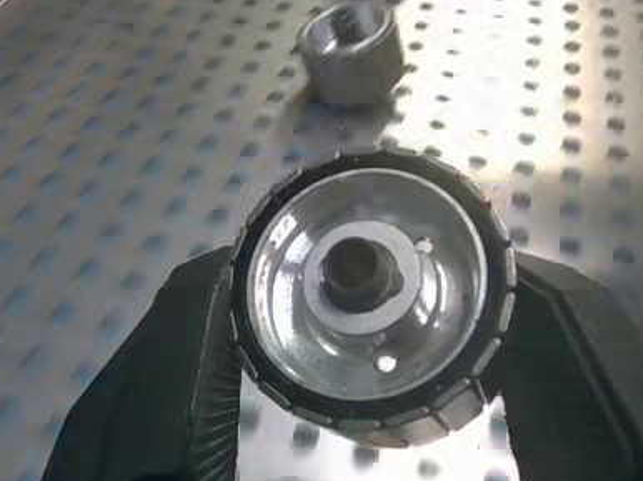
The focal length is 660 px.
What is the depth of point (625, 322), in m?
0.07
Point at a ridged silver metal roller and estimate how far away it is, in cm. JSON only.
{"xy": [368, 297], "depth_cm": 8.7}
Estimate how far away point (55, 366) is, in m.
0.18
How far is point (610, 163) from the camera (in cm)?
21.8
